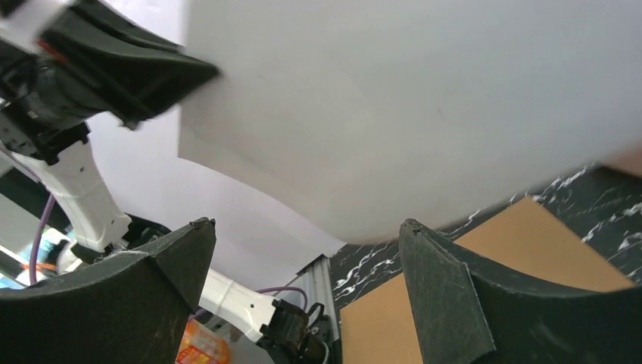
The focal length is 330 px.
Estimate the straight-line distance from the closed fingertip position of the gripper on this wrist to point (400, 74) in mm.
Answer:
148

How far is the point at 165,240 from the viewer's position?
0.11 meters

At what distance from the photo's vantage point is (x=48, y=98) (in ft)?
1.00

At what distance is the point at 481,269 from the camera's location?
8.5 centimetres

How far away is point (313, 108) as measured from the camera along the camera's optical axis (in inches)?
11.07

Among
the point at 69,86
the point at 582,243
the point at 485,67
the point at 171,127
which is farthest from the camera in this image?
the point at 171,127

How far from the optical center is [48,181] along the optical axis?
15.77 inches

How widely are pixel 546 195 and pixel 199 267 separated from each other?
0.56 meters

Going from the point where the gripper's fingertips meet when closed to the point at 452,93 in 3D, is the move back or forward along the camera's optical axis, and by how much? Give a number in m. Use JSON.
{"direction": "forward", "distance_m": 0.092}

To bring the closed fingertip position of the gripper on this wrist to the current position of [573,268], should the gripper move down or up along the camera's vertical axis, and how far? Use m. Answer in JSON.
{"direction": "down", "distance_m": 0.087}

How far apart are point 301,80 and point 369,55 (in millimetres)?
59

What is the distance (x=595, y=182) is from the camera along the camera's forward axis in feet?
1.56

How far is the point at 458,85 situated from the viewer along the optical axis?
237 mm

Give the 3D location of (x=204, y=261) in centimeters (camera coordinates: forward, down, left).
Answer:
(13.5, 3.1, 4.9)

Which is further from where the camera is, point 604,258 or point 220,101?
point 604,258

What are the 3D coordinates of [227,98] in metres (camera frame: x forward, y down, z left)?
(0.306, -0.081, 0.088)

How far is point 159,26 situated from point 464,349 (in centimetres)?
74.2

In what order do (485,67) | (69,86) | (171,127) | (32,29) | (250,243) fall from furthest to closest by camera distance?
(250,243)
(171,127)
(69,86)
(32,29)
(485,67)

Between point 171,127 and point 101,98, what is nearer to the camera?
point 101,98

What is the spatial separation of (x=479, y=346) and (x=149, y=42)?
0.31m

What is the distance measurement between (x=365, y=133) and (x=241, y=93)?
0.12m

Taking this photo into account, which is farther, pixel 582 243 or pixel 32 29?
pixel 582 243

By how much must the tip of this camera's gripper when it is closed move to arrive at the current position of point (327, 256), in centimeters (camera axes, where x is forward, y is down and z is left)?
(71.3, 16.9, -2.3)

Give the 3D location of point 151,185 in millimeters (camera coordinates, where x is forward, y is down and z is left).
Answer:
(766, 0, 398)

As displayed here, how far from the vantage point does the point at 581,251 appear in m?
0.42

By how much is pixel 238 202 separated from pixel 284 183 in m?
0.46

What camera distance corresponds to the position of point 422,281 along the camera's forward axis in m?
0.12
